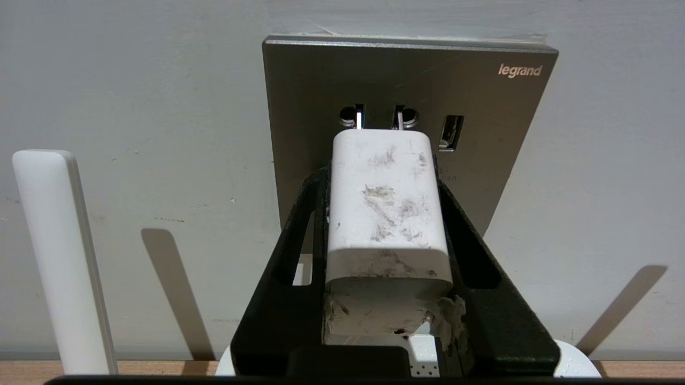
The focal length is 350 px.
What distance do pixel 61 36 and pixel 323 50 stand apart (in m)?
0.086

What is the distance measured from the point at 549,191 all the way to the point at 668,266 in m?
0.097

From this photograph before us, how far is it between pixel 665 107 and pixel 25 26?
21.9cm

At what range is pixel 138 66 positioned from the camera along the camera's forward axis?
4.60 inches

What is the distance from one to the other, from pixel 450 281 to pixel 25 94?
6.13 inches

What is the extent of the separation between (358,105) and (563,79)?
0.236ft

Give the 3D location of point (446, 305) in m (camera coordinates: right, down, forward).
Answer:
(0.026, 0.027, 0.088)

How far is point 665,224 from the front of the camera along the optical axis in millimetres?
163

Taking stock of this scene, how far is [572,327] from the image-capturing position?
8.67 inches

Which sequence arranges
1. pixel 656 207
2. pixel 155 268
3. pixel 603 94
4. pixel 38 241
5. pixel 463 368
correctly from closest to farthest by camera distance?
pixel 463 368, pixel 38 241, pixel 603 94, pixel 656 207, pixel 155 268

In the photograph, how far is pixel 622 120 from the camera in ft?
0.423

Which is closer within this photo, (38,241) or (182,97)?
(38,241)

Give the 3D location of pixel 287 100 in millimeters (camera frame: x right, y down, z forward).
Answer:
(-18, -32, 114)

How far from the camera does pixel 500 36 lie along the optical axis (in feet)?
0.363

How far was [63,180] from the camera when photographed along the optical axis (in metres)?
0.096

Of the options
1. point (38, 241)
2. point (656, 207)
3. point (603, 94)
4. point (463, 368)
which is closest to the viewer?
point (463, 368)

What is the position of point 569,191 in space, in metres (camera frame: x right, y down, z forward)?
(0.098, -0.003, 0.150)

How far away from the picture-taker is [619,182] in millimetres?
147

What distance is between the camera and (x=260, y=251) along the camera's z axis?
0.175 metres

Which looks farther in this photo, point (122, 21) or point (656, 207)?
point (656, 207)

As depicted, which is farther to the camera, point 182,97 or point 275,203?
point 275,203

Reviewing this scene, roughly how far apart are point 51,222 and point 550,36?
161mm

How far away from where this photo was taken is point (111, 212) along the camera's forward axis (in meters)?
0.158
